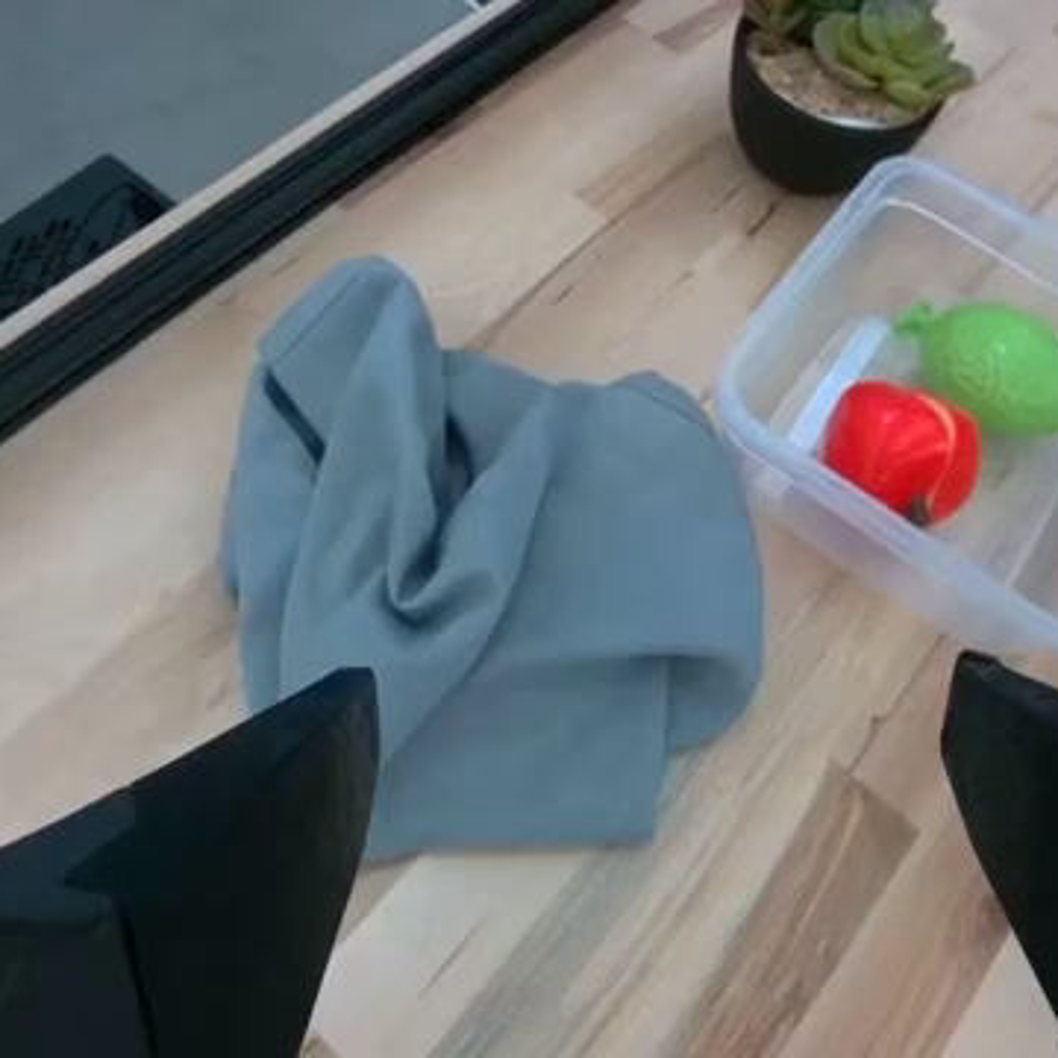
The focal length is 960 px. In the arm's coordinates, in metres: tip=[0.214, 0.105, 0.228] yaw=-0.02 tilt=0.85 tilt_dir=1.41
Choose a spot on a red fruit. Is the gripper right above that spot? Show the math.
Red fruit: pixel (900, 451)
Spot straight below the gripper: (489, 931)
Gap right in the picture ≈ 0.142 m
Gap up in the picture ≈ 0.161 m
Picture right, in the arm's axes = (cos(yaw), sin(yaw)) = (cos(-0.02), sin(-0.02)) = (1.000, -0.020)
Picture up, in the arm's axes = (-sin(yaw), cos(yaw)) = (0.020, 1.000)
Move = gap right · picture right + gap up · picture up = 0.142 · (1.000, -0.020) + 0.161 · (0.020, 1.000) = (0.145, 0.158) m
Goal = tip + move = (0.214, 0.105) + (0.145, 0.158) = (0.359, 0.263) m
Distance to move = √(0.145² + 0.158²) = 0.214 m
Lined up (within 0.02 m)? 0.214 ≥ 0.02, so no
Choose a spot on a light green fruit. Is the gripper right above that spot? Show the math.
Light green fruit: pixel (1006, 368)
Spot straight below the gripper: (489, 931)
Gap right in the picture ≈ 0.201 m
Gap up in the picture ≈ 0.212 m
Picture right, in the arm's axes = (cos(yaw), sin(yaw)) = (cos(-0.02), sin(-0.02)) = (1.000, -0.020)
Picture up, in the arm's axes = (-sin(yaw), cos(yaw)) = (0.020, 1.000)
Move = gap right · picture right + gap up · picture up = 0.201 · (1.000, -0.020) + 0.212 · (0.020, 1.000) = (0.205, 0.208) m
Goal = tip + move = (0.214, 0.105) + (0.205, 0.208) = (0.419, 0.313) m
Distance to move = √(0.205² + 0.208²) = 0.292 m
Lined up (within 0.02 m)? 0.292 ≥ 0.02, so no
